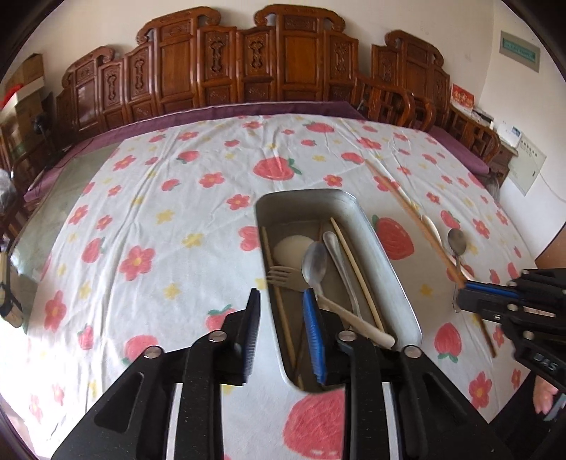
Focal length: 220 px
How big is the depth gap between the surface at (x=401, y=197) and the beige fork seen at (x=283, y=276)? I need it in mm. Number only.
125

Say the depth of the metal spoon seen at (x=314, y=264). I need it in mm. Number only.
218

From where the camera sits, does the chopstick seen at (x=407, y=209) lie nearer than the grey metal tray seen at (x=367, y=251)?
no

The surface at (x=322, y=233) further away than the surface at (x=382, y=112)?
no

